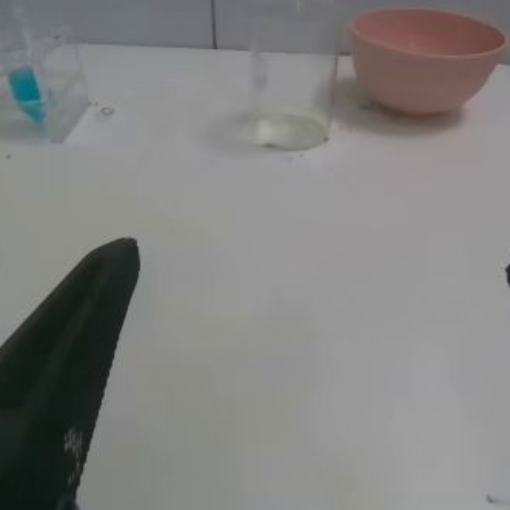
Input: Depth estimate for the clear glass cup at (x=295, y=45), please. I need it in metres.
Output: 0.400 meters
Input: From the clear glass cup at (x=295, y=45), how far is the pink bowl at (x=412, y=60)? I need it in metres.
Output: 0.104 meters
